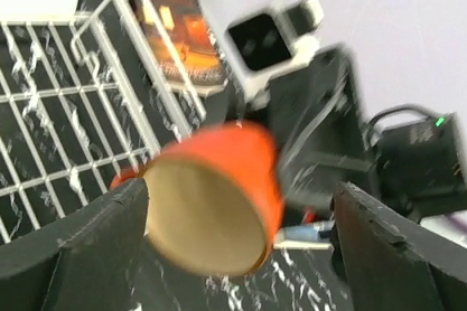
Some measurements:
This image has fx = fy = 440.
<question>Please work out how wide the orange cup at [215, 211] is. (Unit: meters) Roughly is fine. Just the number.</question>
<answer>0.07</answer>
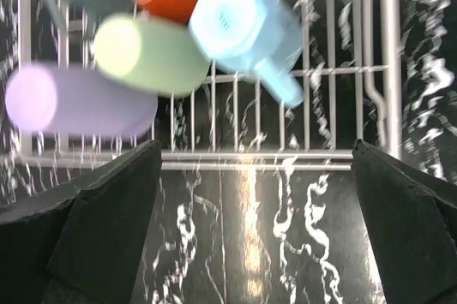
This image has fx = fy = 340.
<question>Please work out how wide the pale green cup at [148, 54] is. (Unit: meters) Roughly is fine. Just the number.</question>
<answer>0.07</answer>
